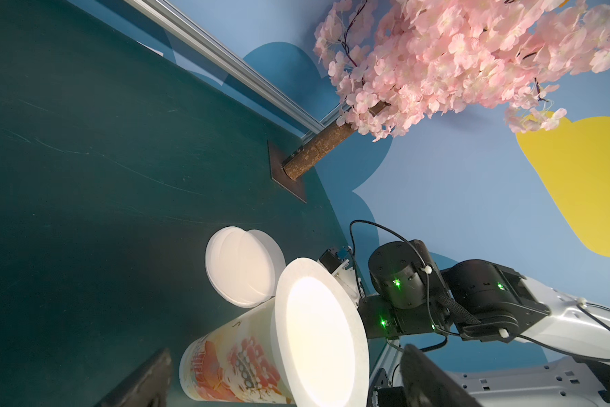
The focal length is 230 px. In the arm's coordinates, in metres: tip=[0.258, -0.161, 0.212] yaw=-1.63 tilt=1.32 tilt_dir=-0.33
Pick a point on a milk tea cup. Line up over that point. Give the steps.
Milk tea cup: pixel (233, 363)
Spot straight below the gripper: (117, 393)
Gap right in the image ≈ 0.047 m
Gap up in the image ≈ 0.015 m
Image right, in the arm's axes = (cos(yaw), sin(yaw)) = (cos(-1.63), sin(-1.63)) = (-0.059, -0.998)
Image up, in the arm's axes = (-sin(yaw), cos(yaw)) = (0.998, -0.059)
Move = gap right × image right + gap up × image up = 0.047 × (-0.059, -0.998) + 0.015 × (0.998, -0.059) = (0.012, -0.048) m
New position = tip + move = (0.258, -0.161) + (0.012, -0.048) = (0.270, -0.209) m
Distance to move = √(0.012² + (-0.048)²) = 0.049 m
Lined up before the move (within 0.02 m)? 0.049 ≥ 0.02, so no
